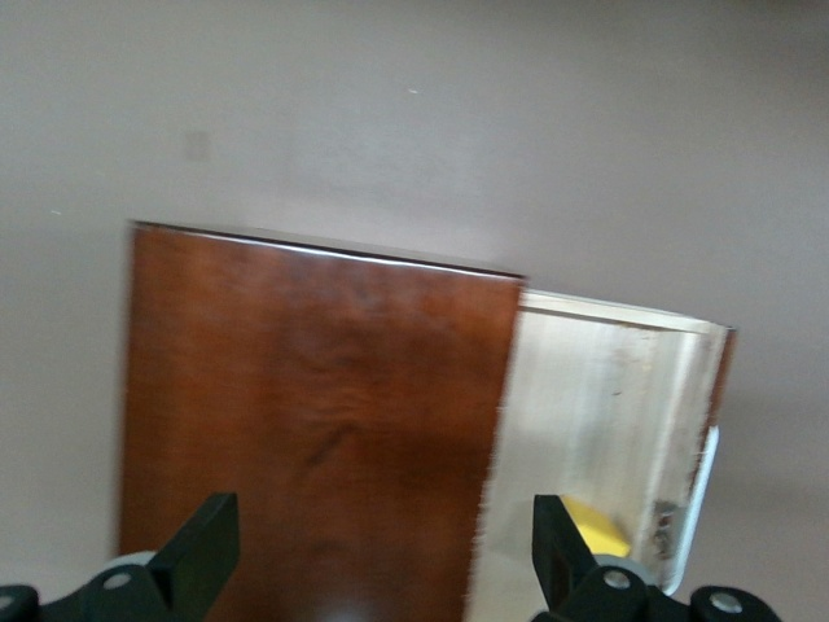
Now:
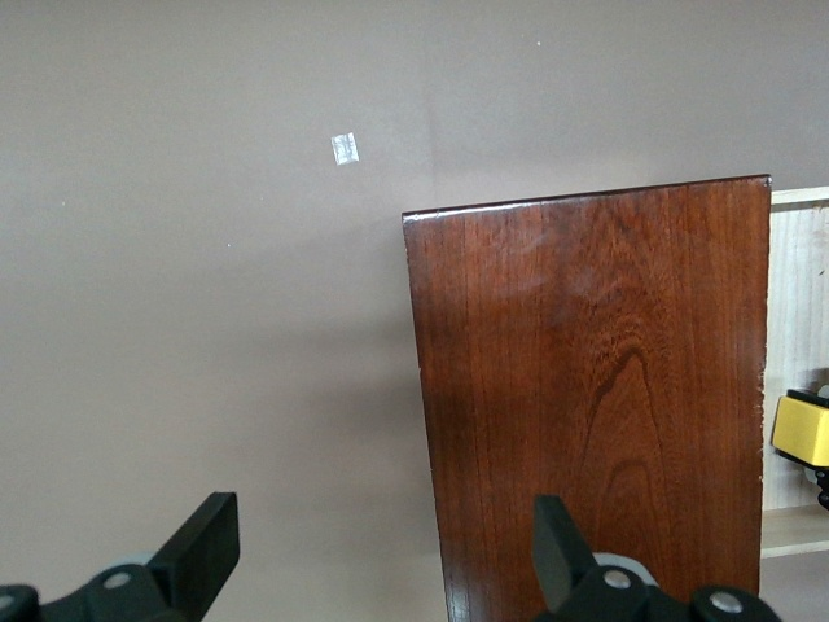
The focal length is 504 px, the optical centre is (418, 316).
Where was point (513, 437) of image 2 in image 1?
[210, 486]
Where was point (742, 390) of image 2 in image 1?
[462, 498]
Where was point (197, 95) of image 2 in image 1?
[55, 52]
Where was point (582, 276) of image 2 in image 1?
[309, 334]
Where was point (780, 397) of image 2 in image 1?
hidden
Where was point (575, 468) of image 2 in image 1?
[271, 536]
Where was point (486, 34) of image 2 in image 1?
[362, 68]
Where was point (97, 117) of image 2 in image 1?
out of view
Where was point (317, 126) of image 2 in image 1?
[174, 116]
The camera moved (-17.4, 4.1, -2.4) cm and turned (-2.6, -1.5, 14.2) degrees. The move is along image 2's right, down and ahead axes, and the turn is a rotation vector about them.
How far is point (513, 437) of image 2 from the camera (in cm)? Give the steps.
Same point in image 1: (210, 486)
Lens distortion: small
Corrected for the turn = (210, 486) rotated by (2.6, 1.5, -14.2) degrees = (272, 502)
Shift in x = 272 − 513 = -241 px
Pixels from centre = 272 − 418 = -146 px
Depth = (focal length × move right − pixels from centre × move ahead) / shift = (504 × (-17.4) − (-146) × (-2.4)) / (-241) = (-8769.6 − 350.4) / (-241) = -9120 / (-241) = 37.8 cm
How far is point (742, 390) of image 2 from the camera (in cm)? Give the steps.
Same point in image 1: (462, 498)
Lens distortion: small
Corrected for the turn = (462, 498) rotated by (2.6, 1.5, -14.2) degrees = (515, 456)
Shift in x = 515 − 742 = -227 px
Pixels from centre = 515 − 418 = 97 px
Depth = (focal length × move right − pixels from centre × move ahead) / shift = (504 × (-17.4) − 97 × (-2.4)) / (-227) = (-8769.6 − (-232.8)) / (-227) = -8536.8 / (-227) = 37.6 cm
